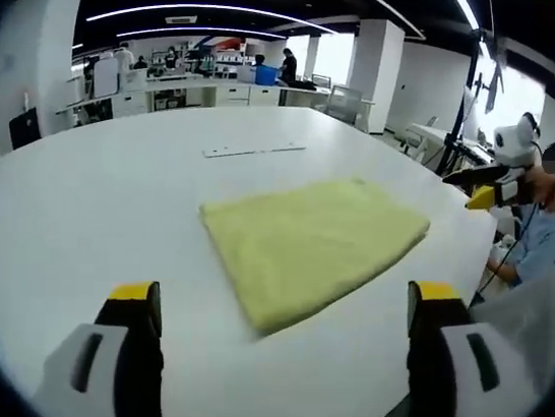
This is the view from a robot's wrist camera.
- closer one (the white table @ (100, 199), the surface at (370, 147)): The white table @ (100, 199).
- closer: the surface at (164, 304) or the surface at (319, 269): The surface at (164, 304).
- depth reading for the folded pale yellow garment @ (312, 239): 0.31 m.
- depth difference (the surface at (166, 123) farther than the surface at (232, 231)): 0.40 m.
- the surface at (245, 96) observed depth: 2.19 m.
